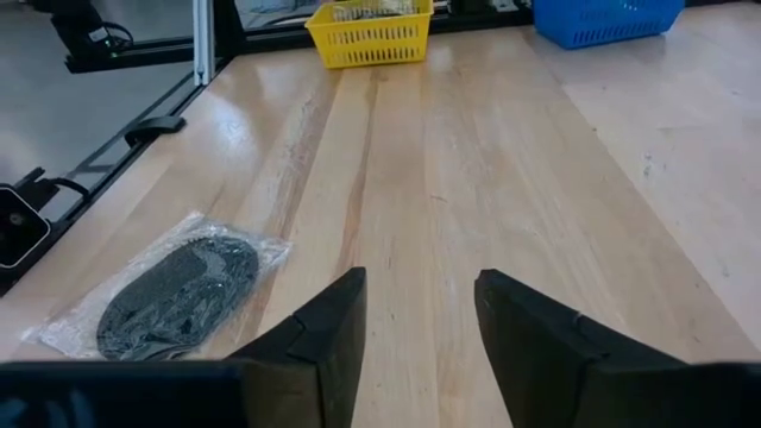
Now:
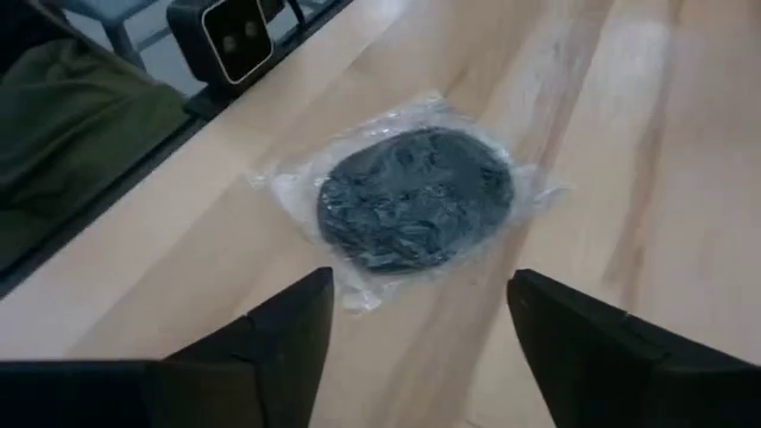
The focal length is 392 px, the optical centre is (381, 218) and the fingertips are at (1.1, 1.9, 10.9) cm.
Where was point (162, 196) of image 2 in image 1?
out of view
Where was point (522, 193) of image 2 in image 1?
[264, 262]
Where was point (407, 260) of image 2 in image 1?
[175, 349]
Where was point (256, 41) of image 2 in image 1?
[26, 227]
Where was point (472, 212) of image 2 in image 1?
[227, 292]
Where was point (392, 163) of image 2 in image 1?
[160, 279]
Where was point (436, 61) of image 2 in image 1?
[201, 188]
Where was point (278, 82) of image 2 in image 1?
[64, 250]
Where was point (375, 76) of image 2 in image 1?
[149, 217]
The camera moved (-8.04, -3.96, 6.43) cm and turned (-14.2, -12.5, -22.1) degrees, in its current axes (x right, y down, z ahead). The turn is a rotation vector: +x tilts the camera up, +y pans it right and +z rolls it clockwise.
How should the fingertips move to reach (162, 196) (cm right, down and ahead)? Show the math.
Match in image 1: out of view, so can't triangulate
Depth by eye ≈ 19.2 cm
Right of the camera = (x − centre x) × depth / focal length = (162 − 381) × 19.2 / 392 = -10.7 cm
Down from the camera = (y − centre y) × depth / focal length = (196 − 218) × 19.2 / 392 = -1.1 cm
Offset = (right, down, depth) − fingertips = (-10.7, -1.1, 19.2) − (1.1, 1.9, 10.9) = (-11.8, -3.0, 8.3) cm
Between the fingers? no
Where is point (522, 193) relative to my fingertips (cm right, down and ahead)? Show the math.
Match in image 1: (264, 262)
Lens distortion: small
Corrected for the turn = (264, 262) rotated by (14.2, 12.5, 22.1) degrees = (361, 136)
Parallax in x = 361 − 522 = -161 px
Pixels from centre = 361 − 381 = -20 px
Depth = (focal length × move right − pixels from centre × move ahead) / parallax = (392 × (-8.04) − (-20) × 6.43) / (-161) = (-3151.68 − (-128.6)) / (-161) = -3023.08 / (-161) = 18.8 cm
Right of the camera = (x − centre x) × depth / focal length = (522 − 381) × 18.8 / 392 = 6.8 cm
Down from the camera = (y − centre y) × depth / focal length = (193 − 218) × 18.8 / 392 = -1.2 cm
Offset = (right, down, depth) − fingertips = (6.8, -1.2, 18.8) − (1.1, 1.9, 10.9) = (5.7, -3.1, 7.9) cm
Between the fingers? no
